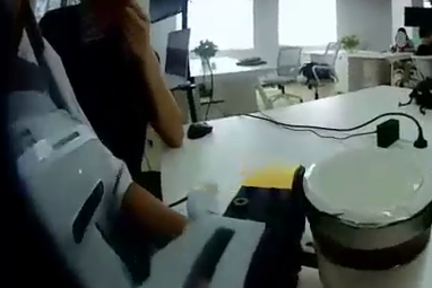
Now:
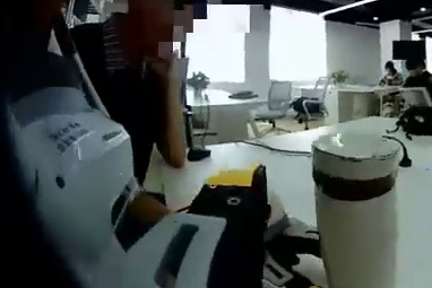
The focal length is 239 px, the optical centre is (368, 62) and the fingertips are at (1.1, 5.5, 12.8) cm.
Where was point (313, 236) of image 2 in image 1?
[314, 250]
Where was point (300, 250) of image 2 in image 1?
[302, 262]
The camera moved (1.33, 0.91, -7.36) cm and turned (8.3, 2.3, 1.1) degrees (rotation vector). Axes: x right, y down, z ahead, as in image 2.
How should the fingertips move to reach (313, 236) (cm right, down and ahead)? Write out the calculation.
Match in image 1: (314, 250)
Lens distortion: too large to triangulate
Depth ≈ 22.2 cm
Right of the camera ≈ -6.5 cm
Down from the camera ≈ 20.7 cm
From the fingertips = (right, down, depth) - fingertips = (-6.5, 20.7, 22.2) - (1.1, 5.5, 12.8) = (-7.6, 15.2, 9.4) cm
If I closed now, would that point be between the fingertips? no
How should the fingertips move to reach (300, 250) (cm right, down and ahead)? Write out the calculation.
Match in image 1: (302, 262)
Lens distortion: too large to triangulate
Depth ≈ 21.3 cm
Right of the camera ≈ -8.2 cm
Down from the camera ≈ 22.7 cm
From the fingertips = (right, down, depth) - fingertips = (-8.2, 22.7, 21.3) - (1.1, 5.5, 12.8) = (-9.3, 17.2, 8.5) cm
If I closed now, would that point be between the fingertips? no
